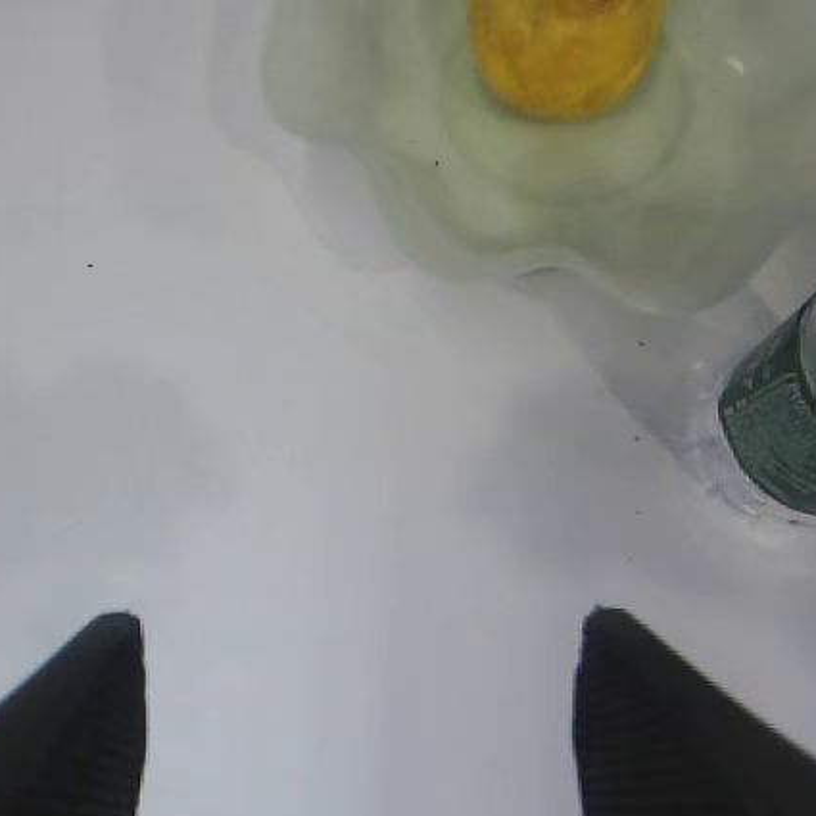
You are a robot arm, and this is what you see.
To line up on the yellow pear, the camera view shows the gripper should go up.
